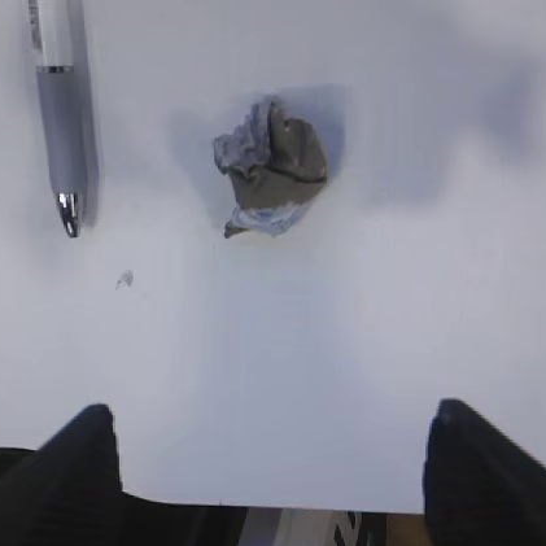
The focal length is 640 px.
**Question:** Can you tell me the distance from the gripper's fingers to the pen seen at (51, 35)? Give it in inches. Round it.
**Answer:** 6 in.

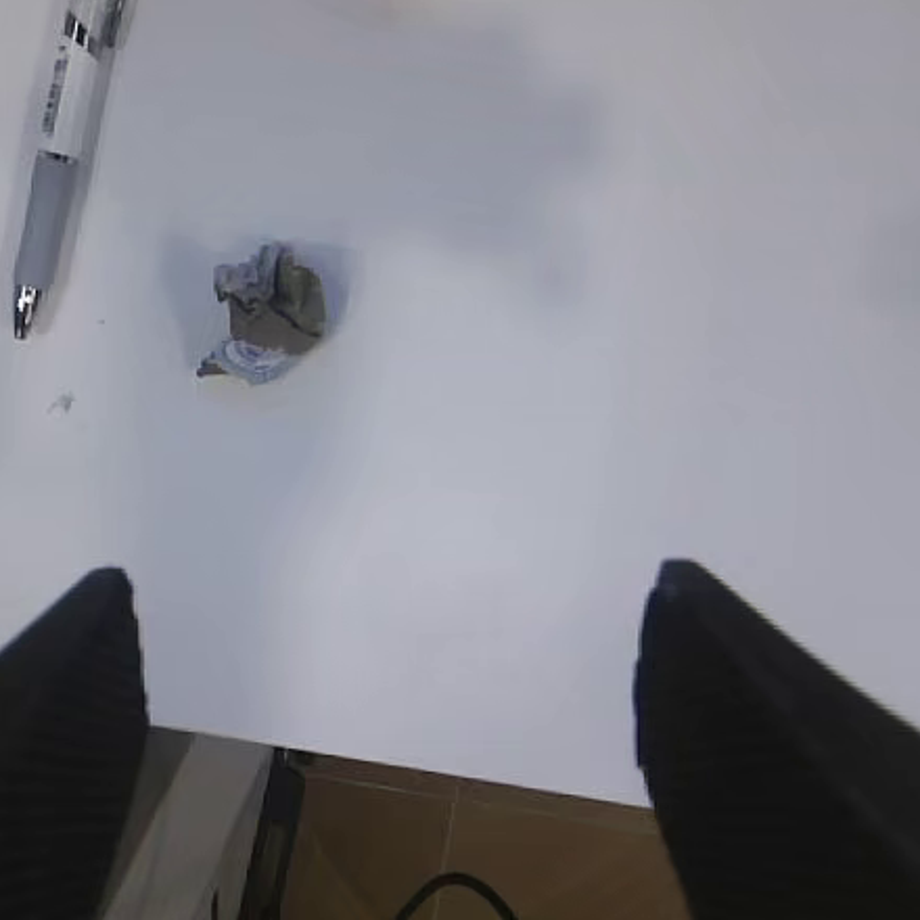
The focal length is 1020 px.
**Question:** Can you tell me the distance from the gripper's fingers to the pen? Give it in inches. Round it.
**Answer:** 9 in.

